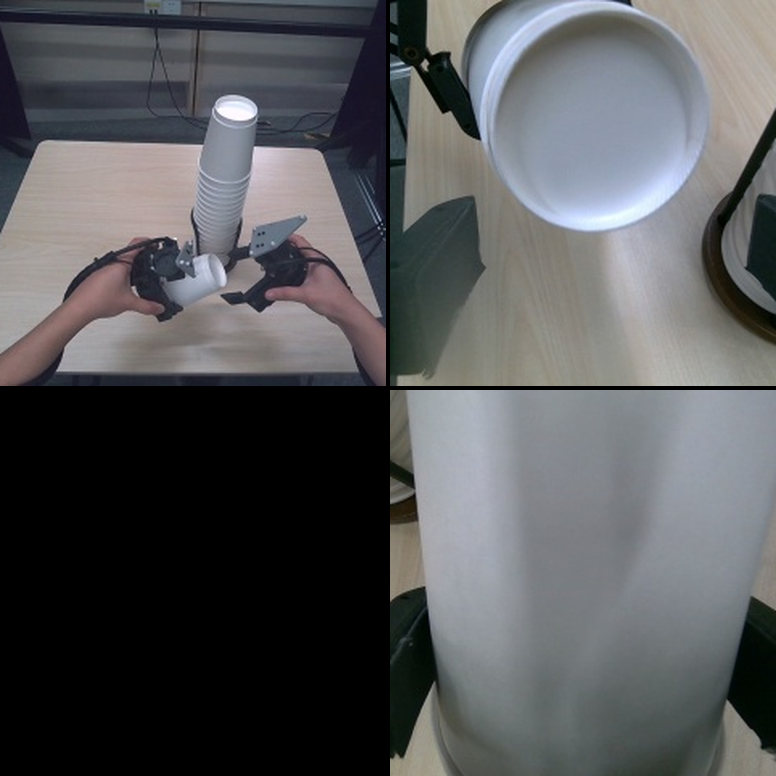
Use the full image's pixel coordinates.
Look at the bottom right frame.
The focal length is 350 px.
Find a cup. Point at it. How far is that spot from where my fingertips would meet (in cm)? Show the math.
Where the fingertips would meet: at (566, 606), depth ≈ 11.4 cm
Cup: at (582, 583), depth ≈ 5.2 cm
Ahead = object depth − fingertip depth = 5.2 − 11.4 = -6.2 cm
Right of the fingertips ≈ -0.3 cm
Down from the fingertips ≈ -0.7 cm
Distance = √(ahead² + right² + down²) = √((-6.2)² + (-0.3)² + (-0.7)²) = 6.2 cm
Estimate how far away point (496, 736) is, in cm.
6.3
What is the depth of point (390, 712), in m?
0.061
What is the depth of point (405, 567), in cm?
20.4
